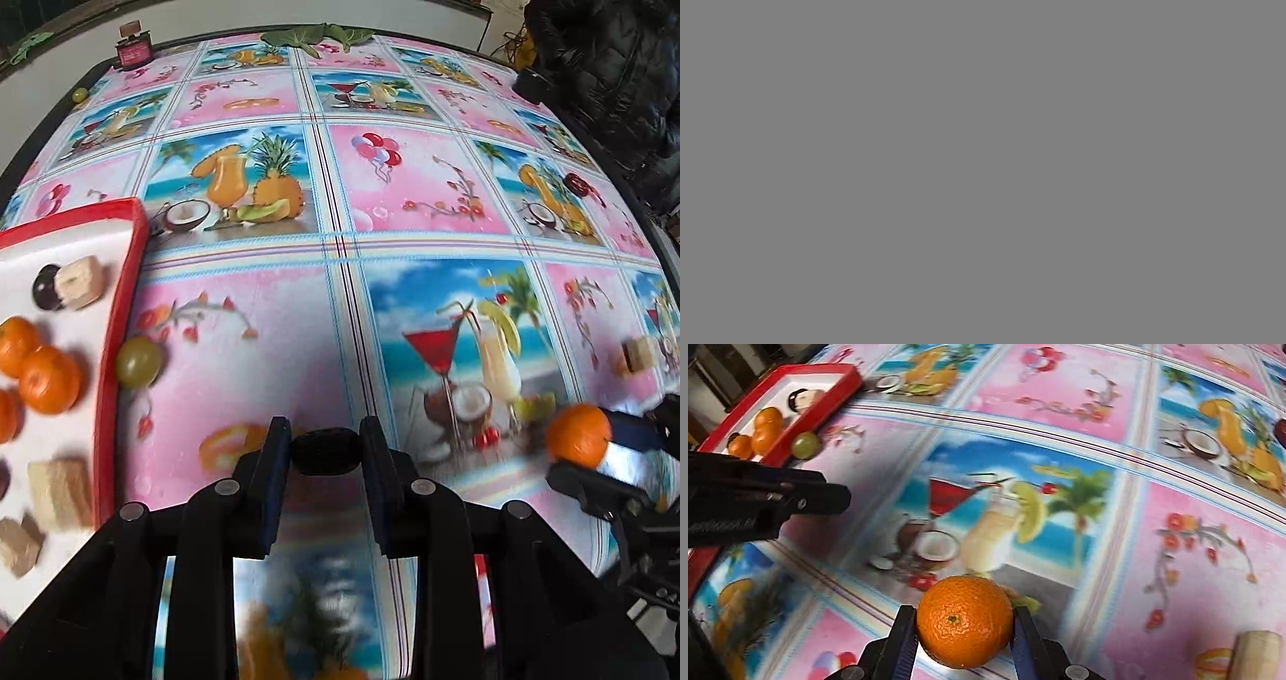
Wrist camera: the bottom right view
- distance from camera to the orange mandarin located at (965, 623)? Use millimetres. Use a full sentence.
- Measured from the camera, the orange mandarin located at (965, 623) is 103 mm away.
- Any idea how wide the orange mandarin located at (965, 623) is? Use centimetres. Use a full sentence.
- The orange mandarin located at (965, 623) is approximately 3.5 cm in width.
